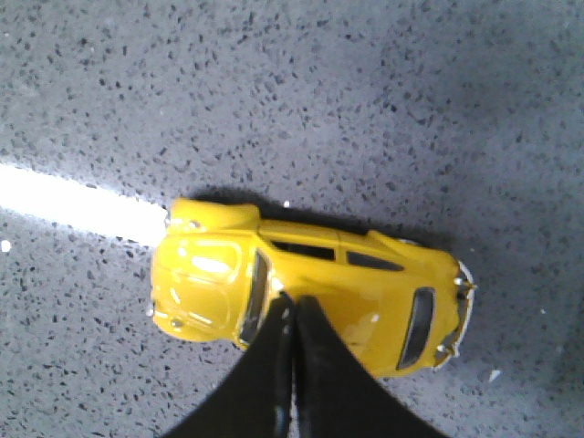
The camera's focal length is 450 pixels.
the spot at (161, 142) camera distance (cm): 16
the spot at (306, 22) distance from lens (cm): 16
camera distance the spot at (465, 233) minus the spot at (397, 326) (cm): 3
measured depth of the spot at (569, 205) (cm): 16
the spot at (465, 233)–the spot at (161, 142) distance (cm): 12
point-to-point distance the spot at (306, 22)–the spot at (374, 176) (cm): 6
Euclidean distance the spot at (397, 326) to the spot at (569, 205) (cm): 8
